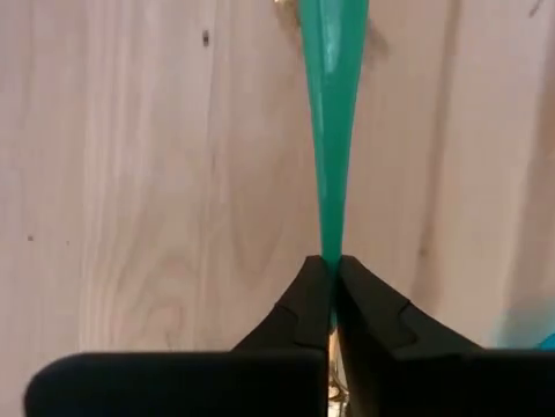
So how far away from us is point (34, 50) in this picture? 0.143 m.
Which has the lower depth value, point (494, 317) or the teal handle near (331, 246)? The teal handle near (331, 246).
Estimate depth: point (252, 335). 0.064 m.
Does the gap between the lens and point (74, 232) exceed 0.2 m? Nope.
How far away from the viewer does point (427, 260) sit? 0.164 m.
Along the viewing direction, how far away is point (176, 70)? 0.147 m.
